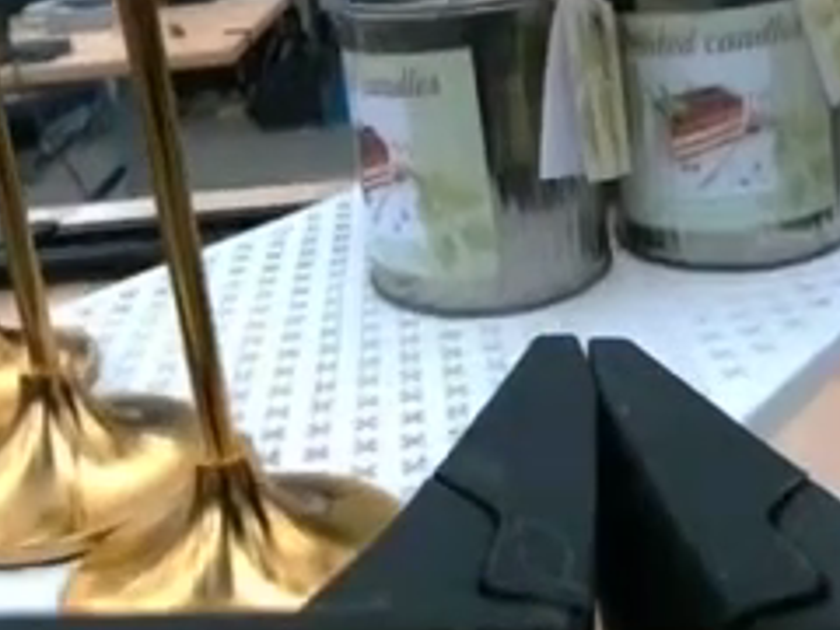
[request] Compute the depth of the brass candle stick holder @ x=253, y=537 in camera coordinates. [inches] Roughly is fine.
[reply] Maybe 8 in.
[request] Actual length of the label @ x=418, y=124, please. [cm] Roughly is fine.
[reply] Estimated 7 cm.
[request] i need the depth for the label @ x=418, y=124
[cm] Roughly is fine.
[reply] The camera is 31 cm from the label @ x=418, y=124.
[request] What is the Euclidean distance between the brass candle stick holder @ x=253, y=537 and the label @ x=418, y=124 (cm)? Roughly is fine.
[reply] roughly 14 cm
